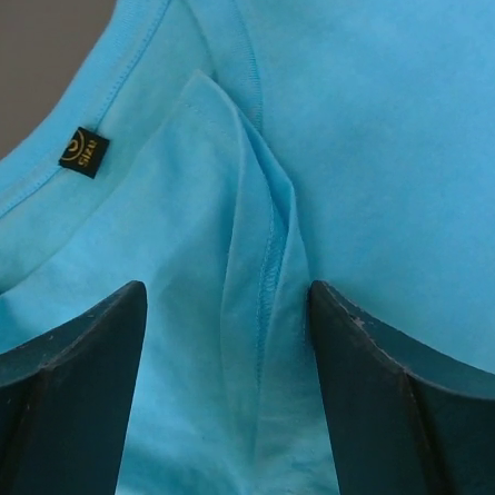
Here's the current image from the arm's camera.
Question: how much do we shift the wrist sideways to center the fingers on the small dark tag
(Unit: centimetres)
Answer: Left: 5.4cm.

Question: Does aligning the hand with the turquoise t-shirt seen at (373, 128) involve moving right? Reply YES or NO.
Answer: YES.

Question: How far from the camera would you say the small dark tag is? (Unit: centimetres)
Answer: Approx. 16.2cm.

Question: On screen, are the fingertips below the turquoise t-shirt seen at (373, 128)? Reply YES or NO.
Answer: YES.

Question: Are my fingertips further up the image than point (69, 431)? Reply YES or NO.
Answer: YES.

